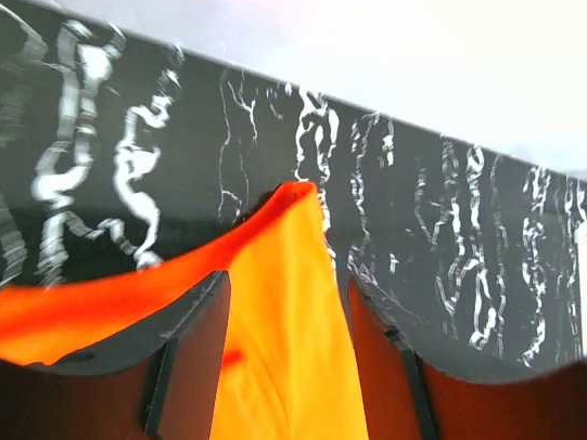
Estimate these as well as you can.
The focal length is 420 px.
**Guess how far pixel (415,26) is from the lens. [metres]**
0.255 metres from the camera.

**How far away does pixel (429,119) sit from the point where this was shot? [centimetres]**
The depth is 39.6 centimetres.

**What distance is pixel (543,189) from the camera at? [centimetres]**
Approximately 53.5 centimetres.

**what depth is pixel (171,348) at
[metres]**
Roughly 0.083 metres.

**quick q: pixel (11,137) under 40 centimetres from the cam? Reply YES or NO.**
YES

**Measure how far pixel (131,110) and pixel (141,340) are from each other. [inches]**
Straight line: 8.0 inches.

